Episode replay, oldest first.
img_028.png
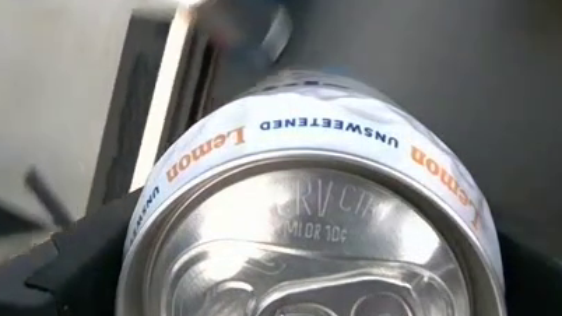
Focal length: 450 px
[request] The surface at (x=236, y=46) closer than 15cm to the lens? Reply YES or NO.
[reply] NO
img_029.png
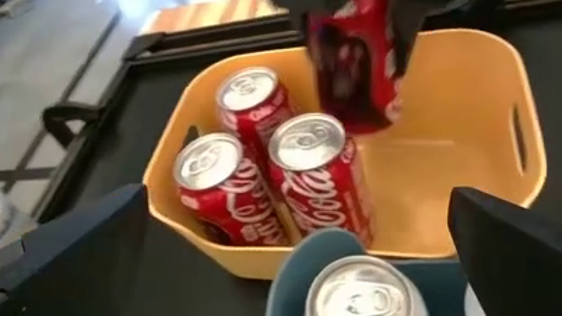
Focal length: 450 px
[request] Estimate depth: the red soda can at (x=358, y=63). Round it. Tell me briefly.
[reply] It's about 30cm away.
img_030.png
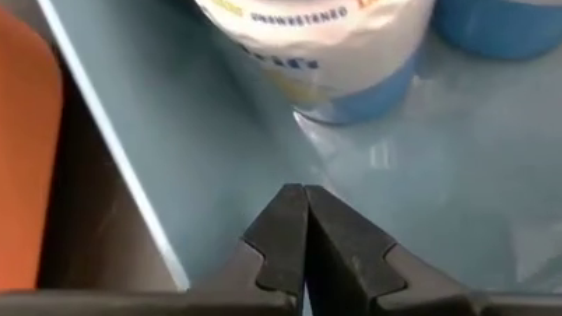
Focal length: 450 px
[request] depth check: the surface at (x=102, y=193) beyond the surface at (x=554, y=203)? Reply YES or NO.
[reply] YES
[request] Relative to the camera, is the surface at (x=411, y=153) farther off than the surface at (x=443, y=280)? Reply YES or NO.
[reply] YES
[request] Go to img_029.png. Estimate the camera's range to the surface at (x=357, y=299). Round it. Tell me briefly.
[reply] It's roughly 24cm from the lens.
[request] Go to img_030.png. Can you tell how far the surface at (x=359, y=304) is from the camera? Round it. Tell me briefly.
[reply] About 7cm from the camera.
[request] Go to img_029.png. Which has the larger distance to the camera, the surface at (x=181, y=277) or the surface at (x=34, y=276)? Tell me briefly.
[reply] The surface at (x=181, y=277) is the more distant one.
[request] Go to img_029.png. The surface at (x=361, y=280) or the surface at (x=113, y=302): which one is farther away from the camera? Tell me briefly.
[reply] The surface at (x=361, y=280) is further.
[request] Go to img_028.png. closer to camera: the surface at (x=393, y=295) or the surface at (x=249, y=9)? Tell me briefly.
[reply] The surface at (x=393, y=295) is closer.
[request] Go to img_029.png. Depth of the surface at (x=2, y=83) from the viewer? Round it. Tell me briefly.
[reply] It's 272cm away.
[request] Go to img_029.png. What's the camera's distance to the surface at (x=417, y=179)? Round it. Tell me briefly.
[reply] Around 42cm.
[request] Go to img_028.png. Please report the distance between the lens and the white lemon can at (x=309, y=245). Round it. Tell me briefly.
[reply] Somewhere near 7cm.
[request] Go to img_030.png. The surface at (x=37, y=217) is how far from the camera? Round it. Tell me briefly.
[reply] That's 20cm.
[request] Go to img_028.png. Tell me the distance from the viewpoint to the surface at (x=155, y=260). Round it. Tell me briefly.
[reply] It's 7cm away.
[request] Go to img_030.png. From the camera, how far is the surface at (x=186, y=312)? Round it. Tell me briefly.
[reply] I'd say 4cm.
